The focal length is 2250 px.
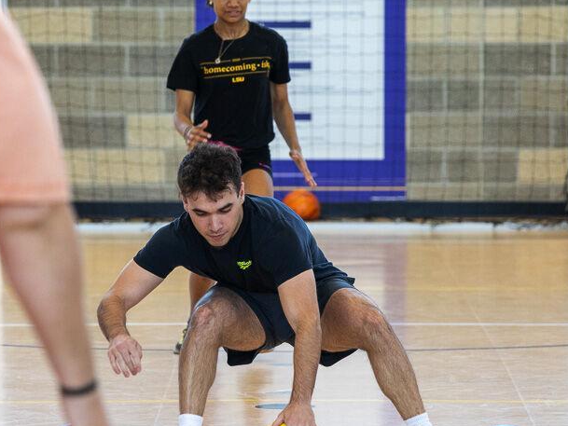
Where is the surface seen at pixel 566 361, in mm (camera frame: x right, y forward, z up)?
(1339, 10715, -703)

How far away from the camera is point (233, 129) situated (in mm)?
11329

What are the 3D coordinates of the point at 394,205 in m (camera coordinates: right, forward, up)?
(1.07, 21.85, 0.07)

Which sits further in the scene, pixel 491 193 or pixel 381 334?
pixel 491 193

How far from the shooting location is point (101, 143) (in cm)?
2179

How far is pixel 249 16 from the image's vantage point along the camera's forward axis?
22.1 meters

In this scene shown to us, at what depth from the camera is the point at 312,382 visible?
6.96 m

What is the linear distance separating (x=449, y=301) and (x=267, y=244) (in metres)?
6.69

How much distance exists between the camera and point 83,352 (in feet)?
9.64

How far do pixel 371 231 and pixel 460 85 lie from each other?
191 cm

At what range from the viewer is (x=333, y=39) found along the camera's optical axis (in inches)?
852

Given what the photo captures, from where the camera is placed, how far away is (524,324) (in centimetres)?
1256

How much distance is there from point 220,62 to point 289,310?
13.7 ft

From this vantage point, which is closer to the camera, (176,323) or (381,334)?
(381,334)

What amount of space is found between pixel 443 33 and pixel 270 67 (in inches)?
406

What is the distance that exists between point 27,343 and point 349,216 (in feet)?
33.9

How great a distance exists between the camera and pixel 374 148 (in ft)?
71.5

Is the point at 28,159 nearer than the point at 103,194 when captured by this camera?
Yes

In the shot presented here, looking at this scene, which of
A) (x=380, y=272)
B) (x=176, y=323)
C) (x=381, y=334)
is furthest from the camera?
(x=380, y=272)

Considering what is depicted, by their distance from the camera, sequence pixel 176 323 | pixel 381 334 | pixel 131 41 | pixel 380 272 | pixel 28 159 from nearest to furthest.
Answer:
pixel 28 159
pixel 381 334
pixel 176 323
pixel 380 272
pixel 131 41

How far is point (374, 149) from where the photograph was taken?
858 inches

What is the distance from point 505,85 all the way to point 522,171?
85 centimetres

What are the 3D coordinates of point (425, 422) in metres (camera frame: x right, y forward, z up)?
(0.45, 7.20, -0.67)
